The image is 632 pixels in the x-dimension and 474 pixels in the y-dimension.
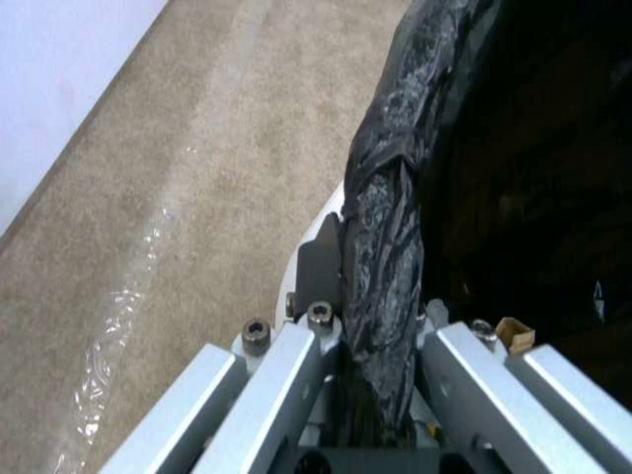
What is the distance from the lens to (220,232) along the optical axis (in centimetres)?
48.0

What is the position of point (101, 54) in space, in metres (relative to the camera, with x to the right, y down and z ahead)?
(-0.351, -0.224, 0.520)

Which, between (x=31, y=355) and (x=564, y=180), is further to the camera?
(x=31, y=355)

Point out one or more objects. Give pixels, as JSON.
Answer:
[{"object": "black bag", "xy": [382, 217]}]

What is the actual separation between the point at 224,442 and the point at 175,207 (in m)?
0.467

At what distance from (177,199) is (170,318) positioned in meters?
0.151

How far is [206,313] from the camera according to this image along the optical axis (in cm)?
41.5

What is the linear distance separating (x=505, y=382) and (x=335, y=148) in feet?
1.899

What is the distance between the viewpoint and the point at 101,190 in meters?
0.468

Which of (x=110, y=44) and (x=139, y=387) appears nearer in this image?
(x=139, y=387)

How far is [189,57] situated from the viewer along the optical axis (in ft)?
2.196

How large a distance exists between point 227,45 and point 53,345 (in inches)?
22.08

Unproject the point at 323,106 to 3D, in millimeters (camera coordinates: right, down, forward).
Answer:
(17, -210, 688)

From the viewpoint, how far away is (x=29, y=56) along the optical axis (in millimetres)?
386

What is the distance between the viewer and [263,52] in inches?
29.07

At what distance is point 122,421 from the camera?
1.110ft

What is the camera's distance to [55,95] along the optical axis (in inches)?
17.07

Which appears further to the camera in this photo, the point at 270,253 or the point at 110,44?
the point at 110,44
